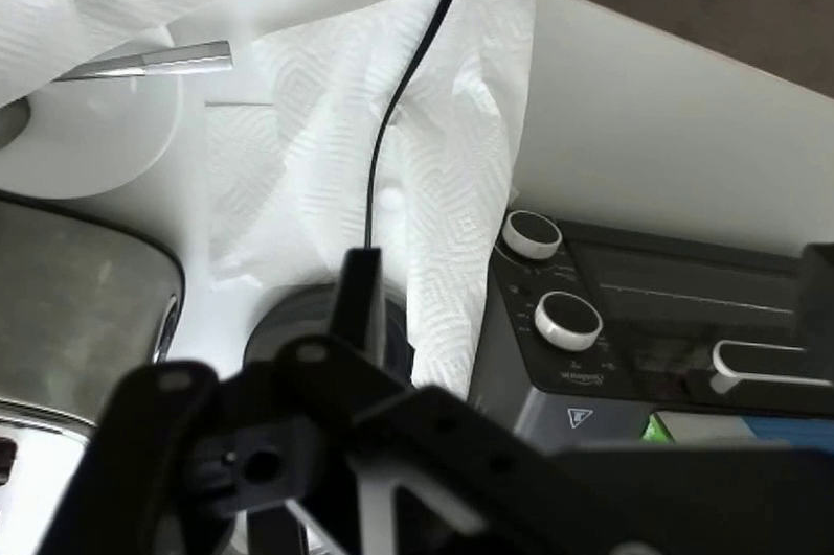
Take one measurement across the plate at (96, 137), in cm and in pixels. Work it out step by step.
Actual size: about 8.0 cm
Edge pixels: (53, 83), (62, 199)
Size in the image = sqrt((62 - 53)^2 + (199 - 83)^2) = 116 px
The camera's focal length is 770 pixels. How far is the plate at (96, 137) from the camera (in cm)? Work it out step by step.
Distance = focal length * actual size / size in the image = 770 * 8.0 / 116 = 53.1 cm
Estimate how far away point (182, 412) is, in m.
0.101
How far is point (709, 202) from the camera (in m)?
0.662
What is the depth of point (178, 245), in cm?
57.2
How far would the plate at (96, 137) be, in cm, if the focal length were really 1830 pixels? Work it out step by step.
Distance = focal length * actual size / size in the image = 1830 * 8.0 / 116 = 126.2 cm
